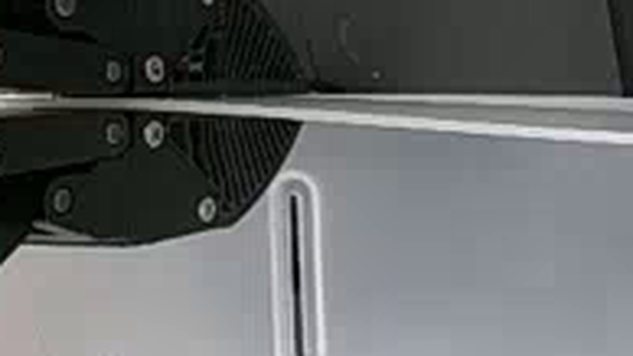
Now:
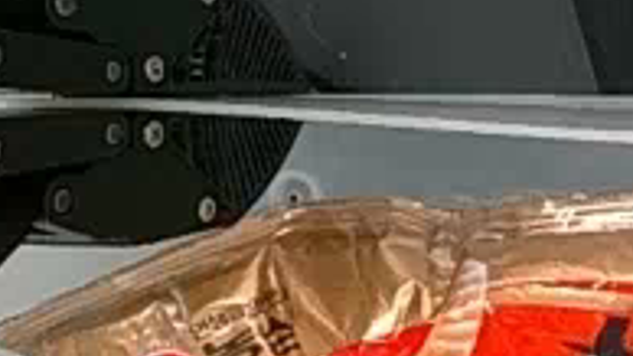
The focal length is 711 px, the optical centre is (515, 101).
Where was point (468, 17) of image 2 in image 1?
[508, 52]
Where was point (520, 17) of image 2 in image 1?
[561, 58]
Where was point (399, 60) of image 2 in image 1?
[432, 84]
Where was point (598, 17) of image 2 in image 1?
out of view
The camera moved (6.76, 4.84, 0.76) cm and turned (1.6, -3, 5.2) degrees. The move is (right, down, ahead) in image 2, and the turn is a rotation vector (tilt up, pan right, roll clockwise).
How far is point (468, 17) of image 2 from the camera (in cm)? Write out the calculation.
Match in image 1: (508, 52)
Lens distortion: small
Corrected for the turn = (508, 52) rotated by (-1.6, 3, -5.2) degrees = (542, 71)
Shift in x = 542 - 468 = 74 px
Pixels from centre = 542 - 515 = 27 px
Depth = (focal length * move right - pixels from centre * move ahead) / shift = (711 * 6.76 - 27 * 0.76) / 74 = (4806.36 - 20.52) / 74 = 4785.84 / 74 = 64.7 cm
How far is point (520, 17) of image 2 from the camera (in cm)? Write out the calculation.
Match in image 1: (561, 58)
Lens distortion: small
Corrected for the turn = (561, 58) rotated by (-1.6, 3, -5.2) degrees = (595, 72)
Shift in x = 595 - 520 = 75 px
Pixels from centre = 595 - 515 = 80 px
Depth = (focal length * move right - pixels from centre * move ahead) / shift = (711 * 6.76 - 80 * 0.76) / 75 = (4806.36 - 60.8) / 75 = 4745.56 / 75 = 63.3 cm
